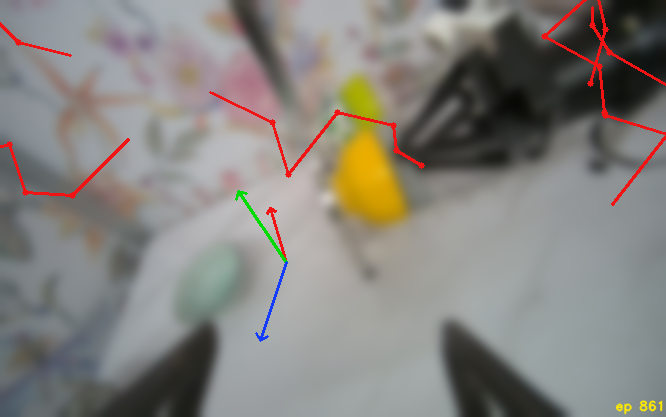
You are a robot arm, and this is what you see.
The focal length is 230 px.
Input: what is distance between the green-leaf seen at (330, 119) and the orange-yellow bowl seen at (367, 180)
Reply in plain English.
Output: It's about 12.6 cm.
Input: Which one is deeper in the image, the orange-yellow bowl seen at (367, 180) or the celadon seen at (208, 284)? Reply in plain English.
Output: The celadon, it's more distant.
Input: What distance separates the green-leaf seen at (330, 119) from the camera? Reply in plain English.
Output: About 31.9 cm.
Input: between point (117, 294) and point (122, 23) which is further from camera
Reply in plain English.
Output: Point (117, 294) lies farther out.
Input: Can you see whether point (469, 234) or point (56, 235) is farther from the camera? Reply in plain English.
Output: Point (56, 235) is further away.
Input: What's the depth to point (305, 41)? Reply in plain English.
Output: Close to 44.8 cm.
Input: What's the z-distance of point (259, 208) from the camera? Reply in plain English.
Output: Roughly 49.2 cm from the viewpoint.
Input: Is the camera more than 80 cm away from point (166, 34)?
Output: nope
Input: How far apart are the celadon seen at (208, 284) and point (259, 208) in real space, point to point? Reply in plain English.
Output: It's about 16.6 cm.
